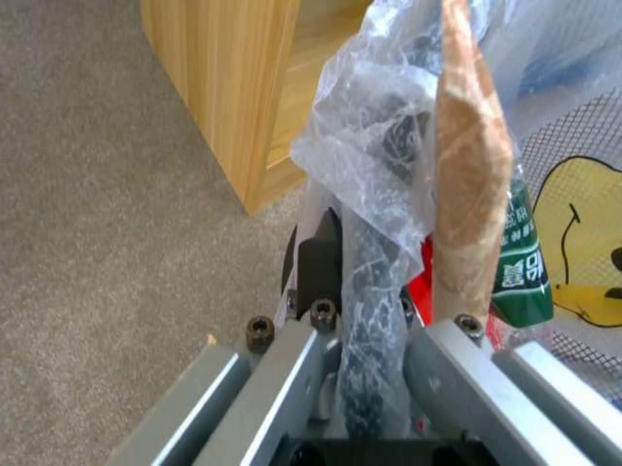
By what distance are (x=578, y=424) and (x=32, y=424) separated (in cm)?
49.8

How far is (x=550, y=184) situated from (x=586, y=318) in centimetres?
6.7

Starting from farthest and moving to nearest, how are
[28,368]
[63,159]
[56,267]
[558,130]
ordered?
1. [63,159]
2. [56,267]
3. [28,368]
4. [558,130]

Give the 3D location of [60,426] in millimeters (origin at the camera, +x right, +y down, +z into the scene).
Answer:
(-294, 168, 368)

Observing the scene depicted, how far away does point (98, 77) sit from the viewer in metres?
0.57

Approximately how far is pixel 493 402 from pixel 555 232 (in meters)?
0.18

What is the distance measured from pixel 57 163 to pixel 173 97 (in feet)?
0.68

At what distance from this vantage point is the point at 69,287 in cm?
42.6

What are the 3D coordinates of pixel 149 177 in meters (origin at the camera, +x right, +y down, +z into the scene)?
(-0.268, -0.073, 0.522)

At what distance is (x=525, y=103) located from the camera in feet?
0.54

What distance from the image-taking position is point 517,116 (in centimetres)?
17.0

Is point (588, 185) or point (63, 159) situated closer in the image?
point (588, 185)

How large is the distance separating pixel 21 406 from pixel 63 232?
0.18 meters

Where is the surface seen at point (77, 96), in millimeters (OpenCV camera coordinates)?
(-404, -181, 542)

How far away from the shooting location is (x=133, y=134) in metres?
0.54

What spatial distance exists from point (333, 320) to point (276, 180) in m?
0.44

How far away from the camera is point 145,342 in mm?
427

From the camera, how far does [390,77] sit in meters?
0.11

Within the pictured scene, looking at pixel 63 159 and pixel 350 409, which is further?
pixel 63 159

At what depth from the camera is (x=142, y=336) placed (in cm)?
42.9

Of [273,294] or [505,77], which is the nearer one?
[505,77]

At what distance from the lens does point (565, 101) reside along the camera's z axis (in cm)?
16.3

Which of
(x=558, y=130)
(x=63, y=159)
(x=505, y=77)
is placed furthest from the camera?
(x=63, y=159)
